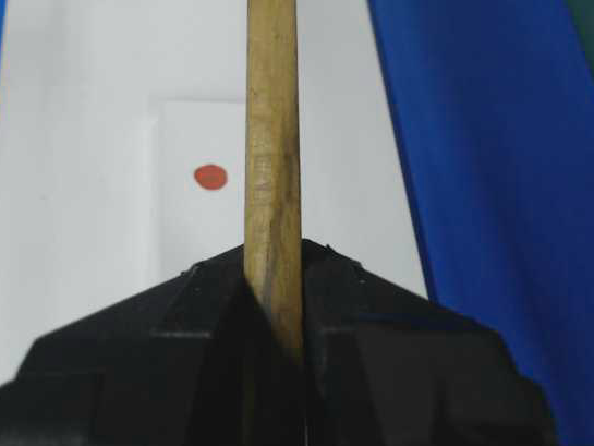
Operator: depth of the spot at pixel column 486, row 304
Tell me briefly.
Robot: Roughly 0.393 metres from the viewpoint.
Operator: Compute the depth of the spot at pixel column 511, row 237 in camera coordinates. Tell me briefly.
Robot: 0.419 metres, roughly.
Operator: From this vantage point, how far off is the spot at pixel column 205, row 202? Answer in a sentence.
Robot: I'd estimate 0.386 metres.
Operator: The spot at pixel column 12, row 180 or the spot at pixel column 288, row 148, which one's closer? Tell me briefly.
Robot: Closer: the spot at pixel column 288, row 148
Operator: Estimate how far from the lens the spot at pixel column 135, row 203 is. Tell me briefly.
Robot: 0.389 metres from the camera.
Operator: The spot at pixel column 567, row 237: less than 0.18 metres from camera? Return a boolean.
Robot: False
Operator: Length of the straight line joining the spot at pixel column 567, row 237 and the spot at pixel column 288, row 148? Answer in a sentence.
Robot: I'd say 0.337 metres.
